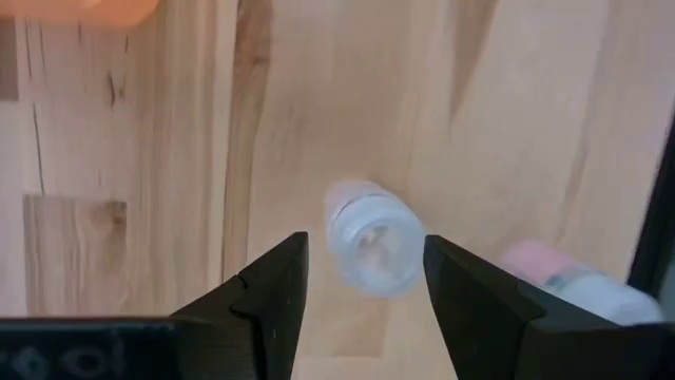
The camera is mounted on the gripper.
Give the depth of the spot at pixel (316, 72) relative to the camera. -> 6.9 inches
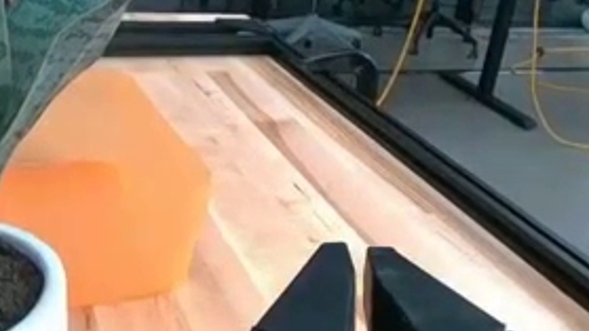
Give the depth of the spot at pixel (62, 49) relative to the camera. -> 7.7 inches
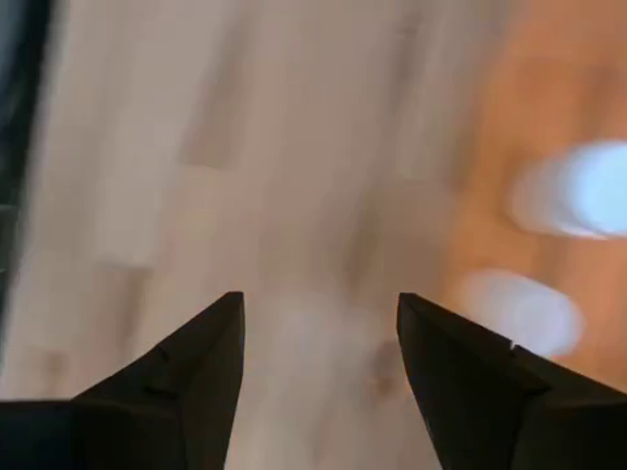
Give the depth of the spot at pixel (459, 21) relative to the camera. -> 9.3 inches
